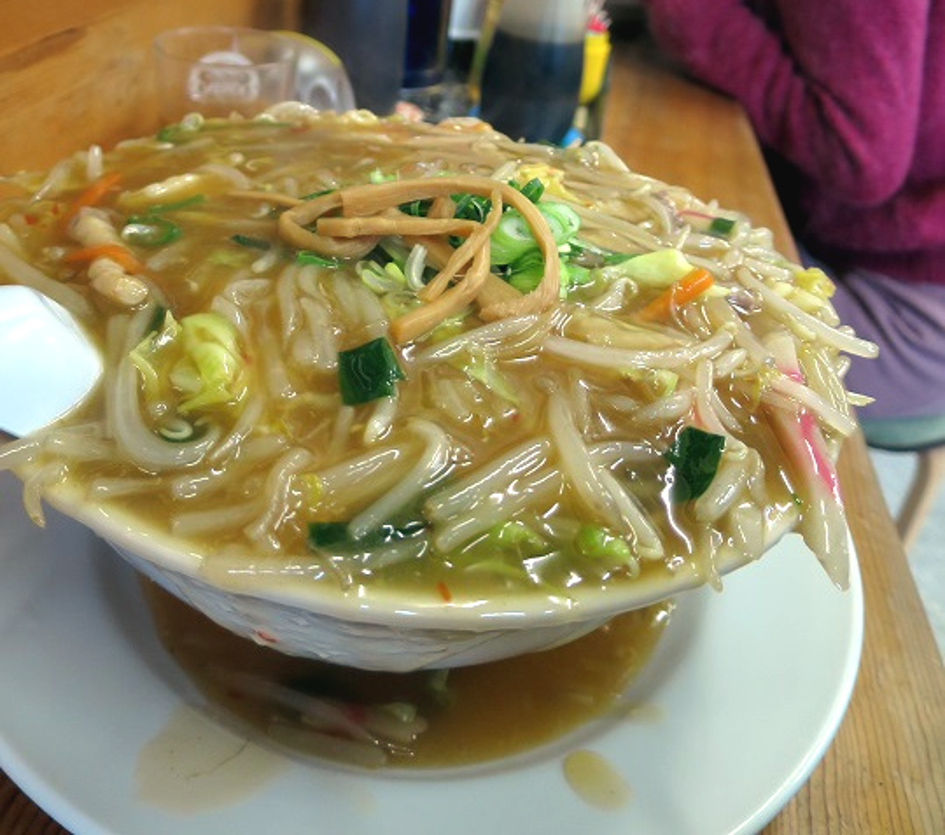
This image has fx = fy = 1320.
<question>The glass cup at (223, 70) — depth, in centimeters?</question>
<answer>64.0 cm.</answer>
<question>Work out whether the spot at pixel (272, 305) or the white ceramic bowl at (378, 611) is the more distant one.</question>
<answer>The spot at pixel (272, 305).</answer>
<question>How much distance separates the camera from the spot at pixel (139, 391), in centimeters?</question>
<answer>36.9 cm.</answer>
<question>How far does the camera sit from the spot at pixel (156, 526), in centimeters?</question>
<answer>34.4 cm.</answer>
